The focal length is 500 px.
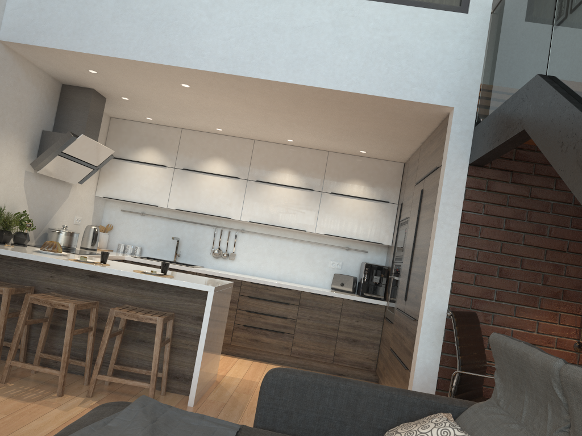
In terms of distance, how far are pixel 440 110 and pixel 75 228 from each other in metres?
4.00

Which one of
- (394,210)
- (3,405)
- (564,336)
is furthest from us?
(394,210)

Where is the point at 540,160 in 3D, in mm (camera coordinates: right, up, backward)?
(1753, 405, -3538)

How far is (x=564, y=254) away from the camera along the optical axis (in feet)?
11.4

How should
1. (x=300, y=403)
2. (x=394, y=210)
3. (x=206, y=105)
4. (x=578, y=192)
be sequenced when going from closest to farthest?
1. (x=578, y=192)
2. (x=300, y=403)
3. (x=206, y=105)
4. (x=394, y=210)

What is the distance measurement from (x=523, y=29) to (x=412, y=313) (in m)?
2.10

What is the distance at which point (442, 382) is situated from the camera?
3449mm

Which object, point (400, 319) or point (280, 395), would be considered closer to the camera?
point (280, 395)

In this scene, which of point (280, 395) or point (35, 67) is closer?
point (280, 395)

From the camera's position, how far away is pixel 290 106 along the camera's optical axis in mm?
4264

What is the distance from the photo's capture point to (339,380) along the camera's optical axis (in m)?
2.24

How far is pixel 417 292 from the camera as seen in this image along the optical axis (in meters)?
3.81

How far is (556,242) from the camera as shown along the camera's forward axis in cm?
348

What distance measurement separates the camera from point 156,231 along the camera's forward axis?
6090 millimetres

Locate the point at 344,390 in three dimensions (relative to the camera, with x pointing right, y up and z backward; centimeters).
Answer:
(23, -76, -221)

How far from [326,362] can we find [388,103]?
2.83m

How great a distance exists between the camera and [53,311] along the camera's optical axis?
12.1 ft

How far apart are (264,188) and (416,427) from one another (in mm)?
4030

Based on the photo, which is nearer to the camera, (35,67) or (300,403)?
(300,403)

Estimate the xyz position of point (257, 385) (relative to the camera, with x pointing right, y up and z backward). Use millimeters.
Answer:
(-289, -1457, -4388)

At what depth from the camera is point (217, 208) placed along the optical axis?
5.75 metres

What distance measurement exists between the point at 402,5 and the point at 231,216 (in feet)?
9.71

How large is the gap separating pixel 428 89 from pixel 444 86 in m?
0.12
